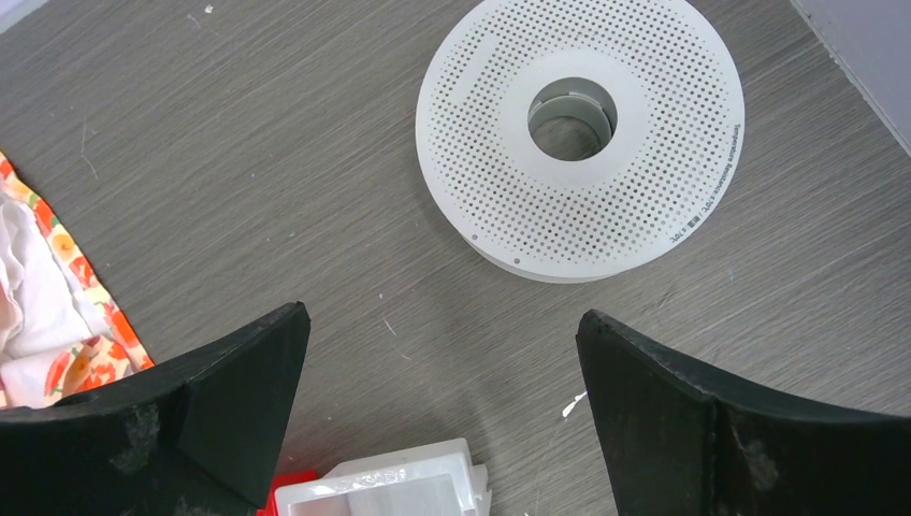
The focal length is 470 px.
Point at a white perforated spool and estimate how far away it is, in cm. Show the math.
Position in the image: (567, 220)
Endpoints: (417, 141), (740, 141)
Size in pixels = 740 - 417 = 323 px
Real size ~ 19.4 cm
Depth = focal length * real size / size in pixels = 470 * 19.4 / 323 = 28.2 cm
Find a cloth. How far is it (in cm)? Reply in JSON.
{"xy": [71, 348], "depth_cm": 38.2}
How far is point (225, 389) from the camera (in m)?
0.097
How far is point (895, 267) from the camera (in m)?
0.312
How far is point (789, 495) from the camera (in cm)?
6.1
